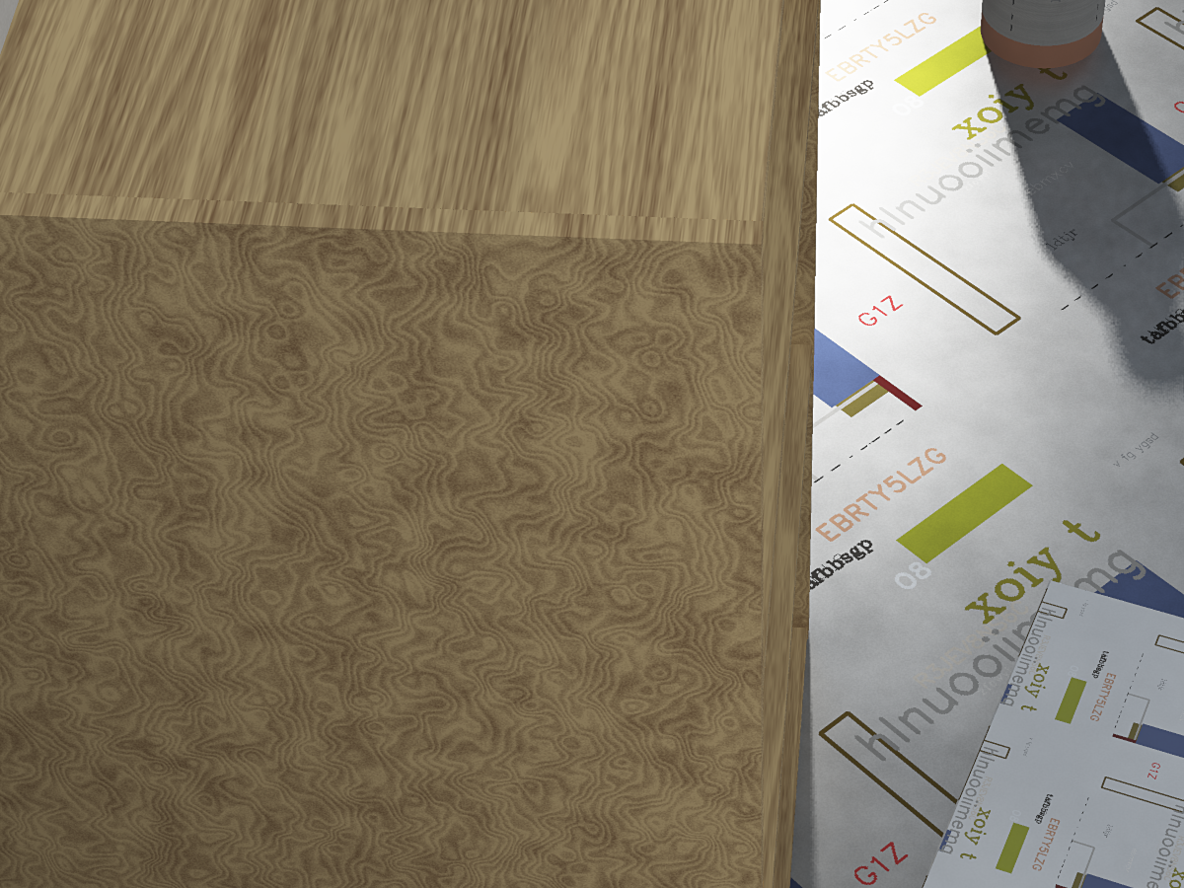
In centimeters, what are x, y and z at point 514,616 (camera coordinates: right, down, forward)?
(-2.0, 4.5, 73.7)

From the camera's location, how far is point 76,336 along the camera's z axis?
678 millimetres

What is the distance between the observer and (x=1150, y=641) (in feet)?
3.738

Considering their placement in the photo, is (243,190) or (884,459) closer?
(243,190)

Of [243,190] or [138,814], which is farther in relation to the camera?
[138,814]

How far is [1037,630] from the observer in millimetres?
1146

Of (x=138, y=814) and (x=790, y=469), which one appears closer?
(x=138, y=814)

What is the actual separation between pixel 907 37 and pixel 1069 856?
1.895 ft

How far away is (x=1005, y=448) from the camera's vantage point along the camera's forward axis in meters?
1.300

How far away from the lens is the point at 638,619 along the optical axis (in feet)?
2.404

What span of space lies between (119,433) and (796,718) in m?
0.540

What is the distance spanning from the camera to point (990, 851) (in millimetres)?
1072

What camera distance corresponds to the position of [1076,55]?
1487 mm

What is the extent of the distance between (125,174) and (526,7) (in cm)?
10.9

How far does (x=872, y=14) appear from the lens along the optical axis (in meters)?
1.525

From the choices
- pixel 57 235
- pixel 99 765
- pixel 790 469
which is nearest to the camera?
pixel 57 235

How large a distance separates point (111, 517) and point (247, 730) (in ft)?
0.294

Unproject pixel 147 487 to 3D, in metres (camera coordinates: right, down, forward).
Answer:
(-0.112, 0.011, 0.716)

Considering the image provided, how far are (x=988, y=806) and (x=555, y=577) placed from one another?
41.1cm

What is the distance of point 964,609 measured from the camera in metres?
1.235

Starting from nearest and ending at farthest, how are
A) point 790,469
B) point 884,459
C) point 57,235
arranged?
point 57,235, point 790,469, point 884,459

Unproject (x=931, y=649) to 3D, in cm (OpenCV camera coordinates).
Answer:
(14.7, 8.9, 122.0)

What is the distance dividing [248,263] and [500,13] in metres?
0.096
